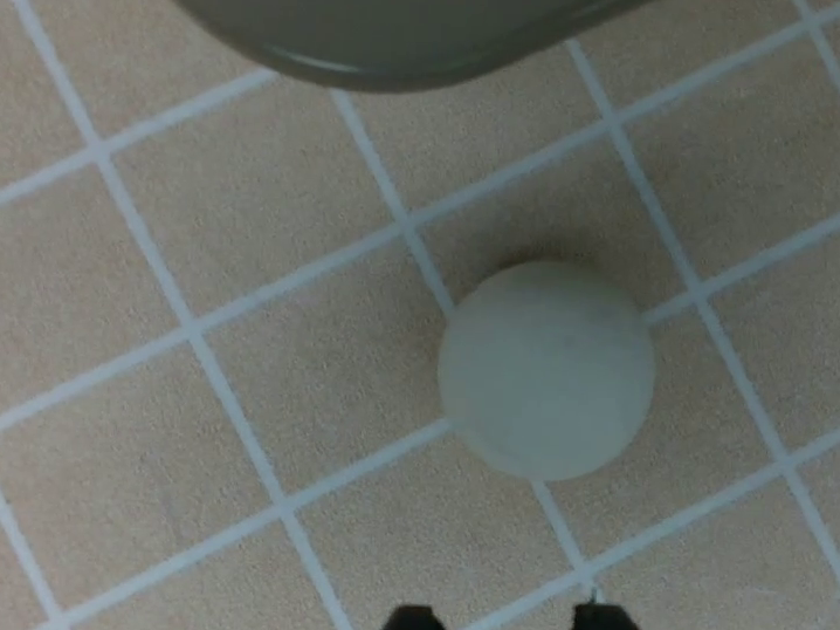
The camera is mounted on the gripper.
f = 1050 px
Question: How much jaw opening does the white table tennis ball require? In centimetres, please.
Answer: 3.8 cm

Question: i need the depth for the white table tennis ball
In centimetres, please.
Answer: 18.1 cm

